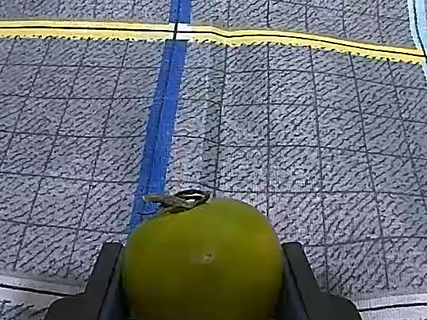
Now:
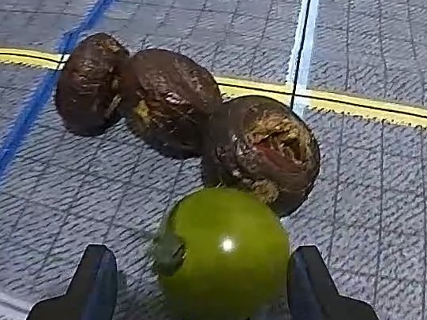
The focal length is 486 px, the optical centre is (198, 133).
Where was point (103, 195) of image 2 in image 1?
out of view
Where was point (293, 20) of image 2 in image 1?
out of view
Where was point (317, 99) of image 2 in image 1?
out of view
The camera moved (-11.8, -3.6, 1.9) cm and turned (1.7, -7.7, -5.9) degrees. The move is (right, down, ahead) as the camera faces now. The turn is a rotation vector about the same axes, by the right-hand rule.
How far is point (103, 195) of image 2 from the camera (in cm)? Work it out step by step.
Same point in image 1: out of view, so can't triangulate
Depth: about 16.5 cm
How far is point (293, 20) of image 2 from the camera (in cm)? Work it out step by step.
Same point in image 1: out of view, so can't triangulate
Depth: about 22.7 cm
